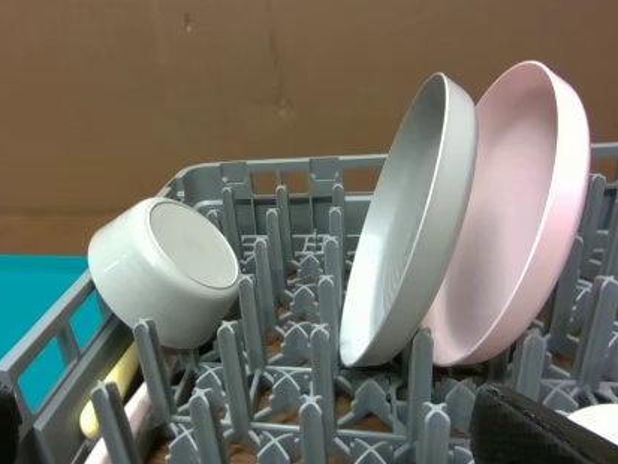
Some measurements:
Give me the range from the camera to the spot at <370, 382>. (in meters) 0.317 m.
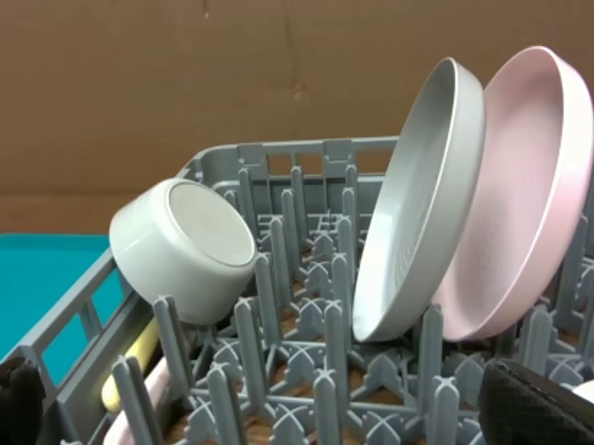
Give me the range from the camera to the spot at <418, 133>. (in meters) 0.362 m.
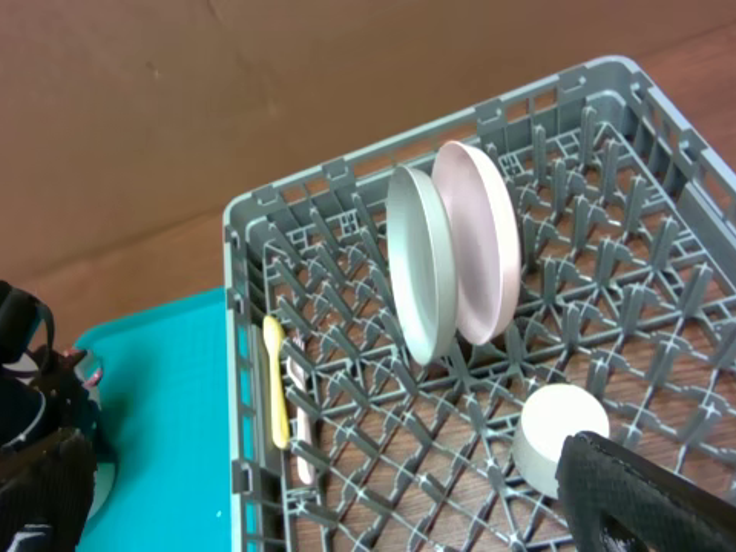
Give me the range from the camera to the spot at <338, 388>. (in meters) 0.532 m.
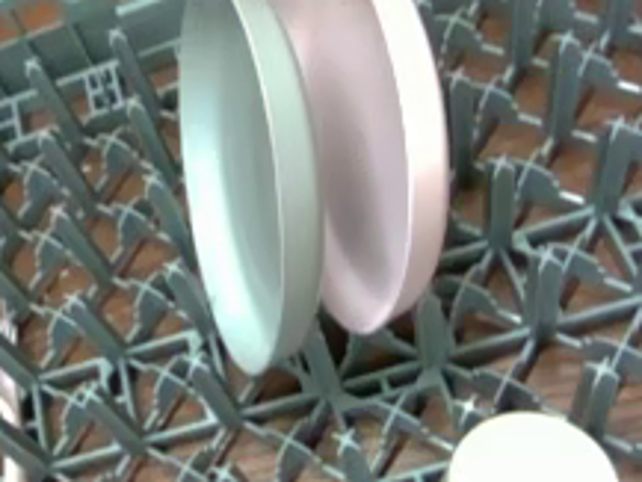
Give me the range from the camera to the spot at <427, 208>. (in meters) 0.379 m.
